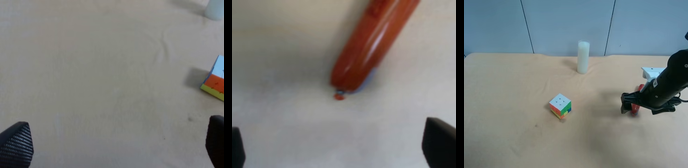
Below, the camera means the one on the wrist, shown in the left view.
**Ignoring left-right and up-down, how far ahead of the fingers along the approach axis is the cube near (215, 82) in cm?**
26.6 cm.

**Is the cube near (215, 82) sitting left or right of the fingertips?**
Right.

